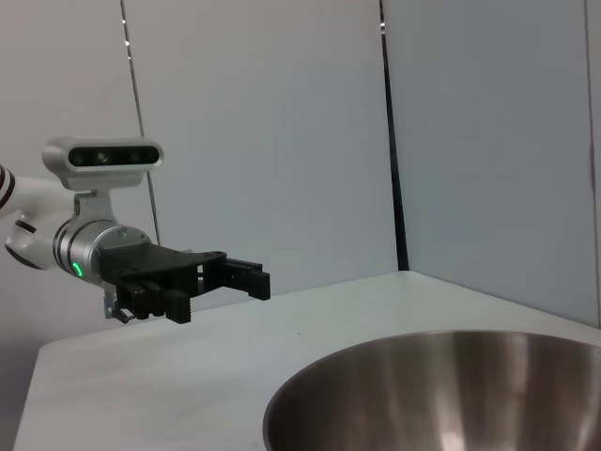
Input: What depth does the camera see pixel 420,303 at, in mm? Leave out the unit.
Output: 821
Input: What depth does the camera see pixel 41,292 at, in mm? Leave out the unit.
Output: 821
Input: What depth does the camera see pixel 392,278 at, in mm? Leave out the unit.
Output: 988
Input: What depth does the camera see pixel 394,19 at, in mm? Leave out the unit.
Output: 918
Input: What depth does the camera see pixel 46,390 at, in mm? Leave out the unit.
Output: 640
